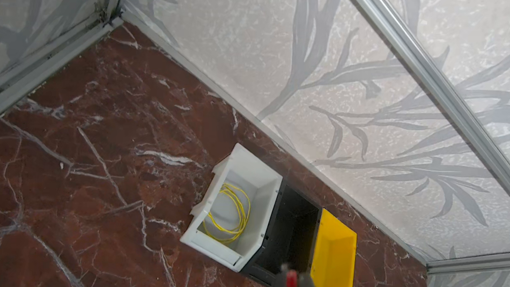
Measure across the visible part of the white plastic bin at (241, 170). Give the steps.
Real size ≈ 12.8 cm
Edges: (206, 191), (267, 224)
Size in pixels = √((267 - 206)² + (224 - 191)²) = 69 px
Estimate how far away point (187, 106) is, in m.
0.597
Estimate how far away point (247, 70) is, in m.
0.641
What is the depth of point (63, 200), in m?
0.409
